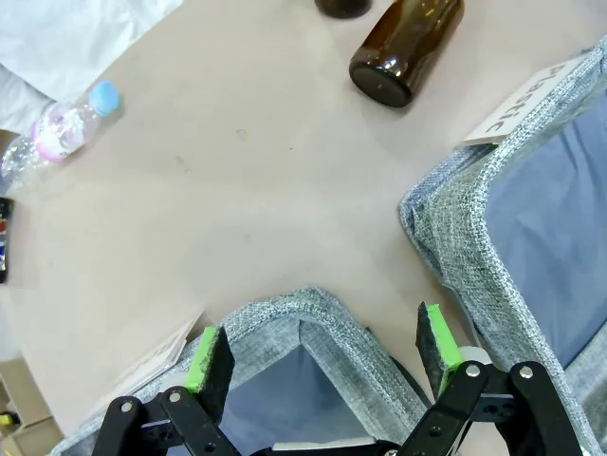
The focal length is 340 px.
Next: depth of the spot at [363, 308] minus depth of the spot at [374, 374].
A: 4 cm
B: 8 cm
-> B
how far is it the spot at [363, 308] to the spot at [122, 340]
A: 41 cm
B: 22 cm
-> B
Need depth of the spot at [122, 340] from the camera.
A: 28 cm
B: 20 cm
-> A
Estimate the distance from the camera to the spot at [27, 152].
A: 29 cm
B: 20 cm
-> A
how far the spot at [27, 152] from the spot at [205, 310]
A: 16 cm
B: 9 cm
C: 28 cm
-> C
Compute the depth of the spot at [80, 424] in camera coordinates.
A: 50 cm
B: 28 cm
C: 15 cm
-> B
